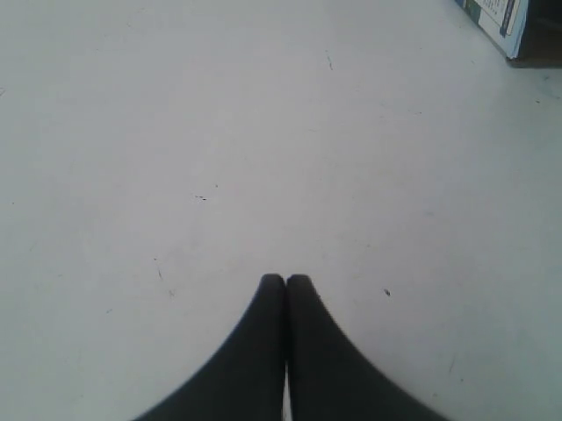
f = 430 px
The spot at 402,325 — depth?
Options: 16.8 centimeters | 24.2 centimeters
24.2 centimeters
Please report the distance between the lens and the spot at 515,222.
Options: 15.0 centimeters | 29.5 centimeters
29.5 centimeters
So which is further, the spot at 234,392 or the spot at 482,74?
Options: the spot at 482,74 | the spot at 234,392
the spot at 482,74
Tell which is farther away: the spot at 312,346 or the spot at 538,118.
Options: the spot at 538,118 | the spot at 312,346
the spot at 538,118
